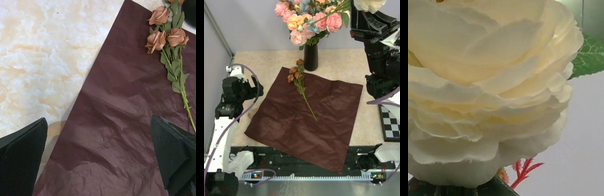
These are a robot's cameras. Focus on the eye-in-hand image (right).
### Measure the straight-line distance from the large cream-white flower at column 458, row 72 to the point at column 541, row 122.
About 0.027 m.

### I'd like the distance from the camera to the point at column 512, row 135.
About 0.086 m.

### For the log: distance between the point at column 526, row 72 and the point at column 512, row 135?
About 0.018 m.

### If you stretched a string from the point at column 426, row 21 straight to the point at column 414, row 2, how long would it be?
About 0.006 m.

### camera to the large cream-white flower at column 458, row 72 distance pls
About 0.080 m.

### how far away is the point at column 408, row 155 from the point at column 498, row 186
About 0.027 m.

